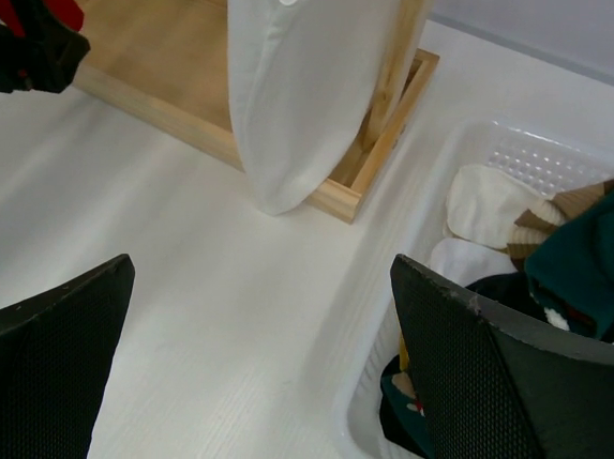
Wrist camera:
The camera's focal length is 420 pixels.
Query: Locate a white basket with one point.
Result: column 528, row 149
